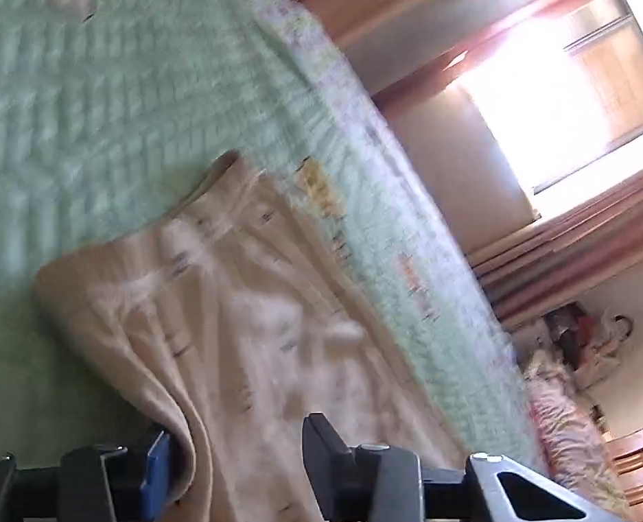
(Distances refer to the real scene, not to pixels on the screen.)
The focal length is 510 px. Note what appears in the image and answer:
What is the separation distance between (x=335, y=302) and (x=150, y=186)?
0.192m

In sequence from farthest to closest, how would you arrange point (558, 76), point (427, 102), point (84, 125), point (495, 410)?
point (558, 76), point (427, 102), point (495, 410), point (84, 125)

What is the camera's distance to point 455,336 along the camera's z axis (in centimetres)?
87.0

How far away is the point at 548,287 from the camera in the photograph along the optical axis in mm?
2487

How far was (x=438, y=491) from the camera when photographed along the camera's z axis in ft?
0.292

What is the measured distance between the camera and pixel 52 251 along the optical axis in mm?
175

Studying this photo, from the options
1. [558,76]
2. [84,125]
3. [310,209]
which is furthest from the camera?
[558,76]

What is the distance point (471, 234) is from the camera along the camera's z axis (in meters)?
2.524

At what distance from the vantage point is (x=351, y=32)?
2.045 m

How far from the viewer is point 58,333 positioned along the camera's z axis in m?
0.159

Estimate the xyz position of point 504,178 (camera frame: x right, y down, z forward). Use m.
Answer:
(0.913, -0.416, 2.410)

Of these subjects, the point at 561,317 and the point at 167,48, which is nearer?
the point at 167,48

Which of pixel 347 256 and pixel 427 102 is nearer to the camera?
pixel 347 256

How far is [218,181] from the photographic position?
315 millimetres

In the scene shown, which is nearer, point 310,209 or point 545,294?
point 310,209

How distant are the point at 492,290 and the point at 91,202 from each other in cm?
255.3

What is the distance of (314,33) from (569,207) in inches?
69.42

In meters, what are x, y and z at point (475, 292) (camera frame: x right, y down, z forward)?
(0.482, 0.091, 1.554)

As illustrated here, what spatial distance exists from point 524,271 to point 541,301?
0.584ft

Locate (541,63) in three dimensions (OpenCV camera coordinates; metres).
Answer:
(1.341, -1.184, 2.714)

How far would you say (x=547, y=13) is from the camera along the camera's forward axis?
1998 millimetres

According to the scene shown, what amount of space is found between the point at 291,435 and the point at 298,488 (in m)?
0.031

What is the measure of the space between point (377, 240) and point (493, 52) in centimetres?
185.7
